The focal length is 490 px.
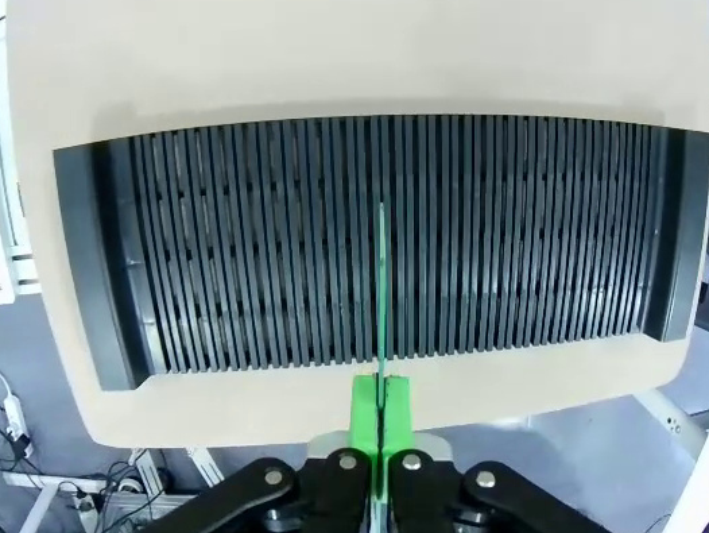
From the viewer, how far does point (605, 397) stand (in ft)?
1.366

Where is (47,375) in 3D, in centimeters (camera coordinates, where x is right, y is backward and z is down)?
(-100.9, -133.2, 35.2)

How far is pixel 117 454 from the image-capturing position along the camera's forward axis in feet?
4.710

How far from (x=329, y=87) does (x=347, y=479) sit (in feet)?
0.914

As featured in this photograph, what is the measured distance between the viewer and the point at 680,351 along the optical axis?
41.4 centimetres

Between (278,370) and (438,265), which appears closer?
(438,265)

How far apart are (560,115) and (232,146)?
0.793 ft

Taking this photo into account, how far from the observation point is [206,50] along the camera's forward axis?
302 mm

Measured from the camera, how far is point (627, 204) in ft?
1.101

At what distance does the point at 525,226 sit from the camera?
13.24 inches

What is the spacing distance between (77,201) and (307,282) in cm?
17.1

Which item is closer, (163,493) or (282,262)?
(282,262)

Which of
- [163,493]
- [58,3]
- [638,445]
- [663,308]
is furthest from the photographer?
[638,445]

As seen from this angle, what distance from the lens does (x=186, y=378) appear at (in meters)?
0.376

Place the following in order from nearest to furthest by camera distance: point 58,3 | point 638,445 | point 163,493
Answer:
point 58,3, point 163,493, point 638,445

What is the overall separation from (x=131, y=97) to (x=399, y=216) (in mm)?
211

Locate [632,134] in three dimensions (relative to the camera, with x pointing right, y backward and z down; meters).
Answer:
(0.214, -0.320, -0.103)

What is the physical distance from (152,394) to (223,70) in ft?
0.878

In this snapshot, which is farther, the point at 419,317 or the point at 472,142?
the point at 419,317

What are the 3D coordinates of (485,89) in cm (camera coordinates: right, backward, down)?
(9.4, -32.5, -12.8)

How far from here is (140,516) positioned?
1.409 meters

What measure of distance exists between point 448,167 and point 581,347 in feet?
0.695

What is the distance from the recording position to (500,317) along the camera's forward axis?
14.03 inches
